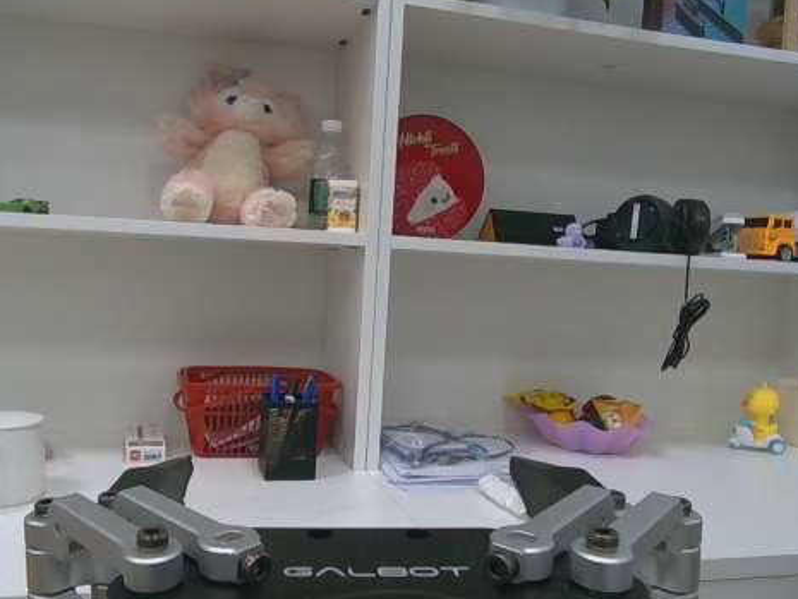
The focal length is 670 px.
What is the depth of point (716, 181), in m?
1.352
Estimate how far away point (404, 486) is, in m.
0.921
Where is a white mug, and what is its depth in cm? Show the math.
Position in the image: (4, 459)
Endpoints: (0, 508), (9, 411)
Apparent size = √((9 - 0)² + (508 - 411)²) = 97 px
True size ≈ 11.3 cm
Distance from the camera = focal length × true size / apparent size = 670 × 11.3 / 97 = 78.1 cm
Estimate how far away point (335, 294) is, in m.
1.124
